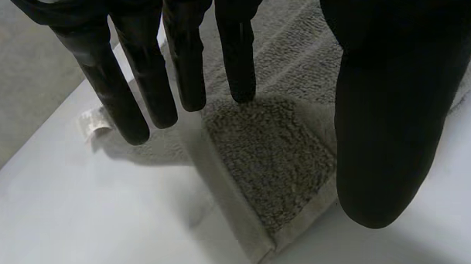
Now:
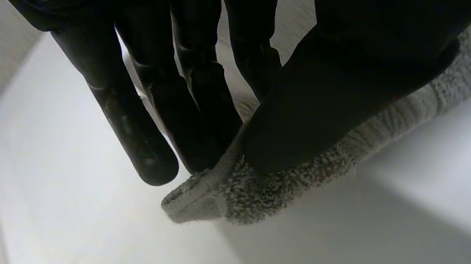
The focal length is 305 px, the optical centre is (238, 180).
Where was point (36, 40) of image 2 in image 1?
[63, 99]
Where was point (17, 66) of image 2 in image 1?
[39, 122]
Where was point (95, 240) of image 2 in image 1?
out of view
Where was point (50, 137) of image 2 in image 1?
[51, 194]
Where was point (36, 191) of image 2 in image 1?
[20, 258]
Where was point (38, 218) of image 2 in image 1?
out of view
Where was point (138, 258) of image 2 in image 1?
out of view
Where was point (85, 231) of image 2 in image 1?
out of view
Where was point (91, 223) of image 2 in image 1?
out of view
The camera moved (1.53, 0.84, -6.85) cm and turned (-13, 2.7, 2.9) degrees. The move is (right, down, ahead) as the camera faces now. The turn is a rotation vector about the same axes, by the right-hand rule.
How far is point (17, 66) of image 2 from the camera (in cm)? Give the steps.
In image 1: (39, 122)
Lens distortion: small
Corrected for the turn = (39, 122) rotated by (13, -2.7, -2.9) degrees = (-2, 54)
Shift in x = -2 − 17 = -19 px
Pixels from centre = -2 − 238 = -240 px
Depth = (focal length × move right − pixels from centre × move ahead) / shift = (305 × 1.53 − (-240) × (-6.85)) / (-19) = (466.65 − 1644) / (-19) = -1177.35 / (-19) = 62.0 cm
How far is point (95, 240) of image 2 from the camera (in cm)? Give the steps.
In image 1: out of view, so can't triangulate
Estimated depth ≈ 29.4 cm
